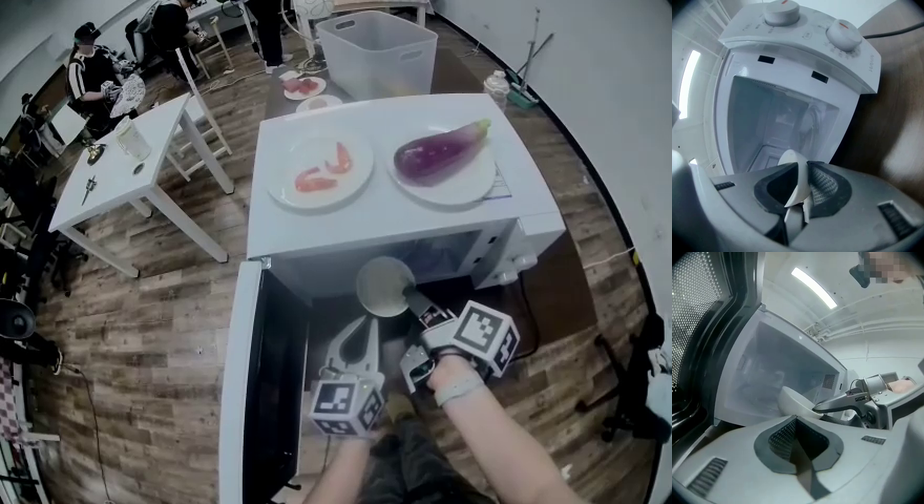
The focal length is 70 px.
Query: How far back from the lens is the surface at (803,89)?
[a] 142 mm
[b] 215 mm
[c] 63 mm
[d] 94 mm
Result: [d] 94 mm
Query: Determine whether the surface at (821,136) is located at a distance greater than 190 mm from the camera.
[a] Yes
[b] No
Result: [b] No
Query: Which one is farther, camera-wise: the surface at (778,139) or the surface at (811,88)?
[a] the surface at (811,88)
[b] the surface at (778,139)
Result: [b] the surface at (778,139)
Query: in the picture how much farther away the surface at (823,117) is than the surface at (858,136)
[a] 40 mm
[b] 27 mm
Result: [a] 40 mm
Query: How far away does the surface at (765,111) sit from the point where this was shot?
[a] 309 mm
[b] 211 mm
[c] 144 mm
Result: [a] 309 mm
Query: What is the direct line distance between the surface at (811,88) and the surface at (778,139)?
[a] 376 mm
[b] 217 mm
Result: [a] 376 mm
